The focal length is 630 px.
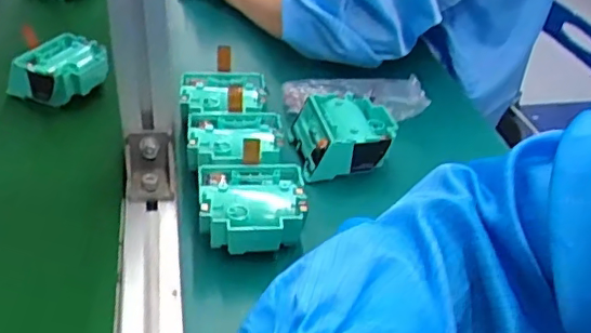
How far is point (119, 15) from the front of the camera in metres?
0.468

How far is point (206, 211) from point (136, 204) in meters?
0.087

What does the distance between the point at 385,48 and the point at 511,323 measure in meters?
0.357

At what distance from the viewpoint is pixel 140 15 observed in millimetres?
480

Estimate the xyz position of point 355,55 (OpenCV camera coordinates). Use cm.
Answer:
(5.9, -10.9, 62.0)

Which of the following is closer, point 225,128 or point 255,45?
point 225,128

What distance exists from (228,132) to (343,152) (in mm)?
92

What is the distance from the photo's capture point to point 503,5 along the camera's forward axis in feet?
2.327

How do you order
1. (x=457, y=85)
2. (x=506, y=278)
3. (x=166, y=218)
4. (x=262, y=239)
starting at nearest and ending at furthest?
(x=506, y=278)
(x=262, y=239)
(x=166, y=218)
(x=457, y=85)

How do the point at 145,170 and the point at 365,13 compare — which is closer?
the point at 145,170

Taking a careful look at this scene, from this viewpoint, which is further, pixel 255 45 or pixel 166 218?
pixel 255 45

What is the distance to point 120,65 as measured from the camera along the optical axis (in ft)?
1.616

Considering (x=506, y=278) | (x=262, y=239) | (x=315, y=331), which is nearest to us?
(x=315, y=331)

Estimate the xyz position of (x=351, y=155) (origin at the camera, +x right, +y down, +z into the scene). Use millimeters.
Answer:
(44, -9, 499)

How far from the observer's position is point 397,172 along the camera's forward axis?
0.777 m

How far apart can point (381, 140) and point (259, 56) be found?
0.280 metres

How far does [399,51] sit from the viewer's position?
632 mm

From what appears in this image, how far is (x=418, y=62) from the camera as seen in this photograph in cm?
75.5

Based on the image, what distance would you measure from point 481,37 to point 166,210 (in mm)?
437

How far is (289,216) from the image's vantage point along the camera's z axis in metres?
0.425

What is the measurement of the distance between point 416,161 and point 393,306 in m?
0.483

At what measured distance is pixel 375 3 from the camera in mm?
583

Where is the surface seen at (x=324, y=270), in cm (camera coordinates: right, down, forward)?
(1.4, 5.3, 31.7)
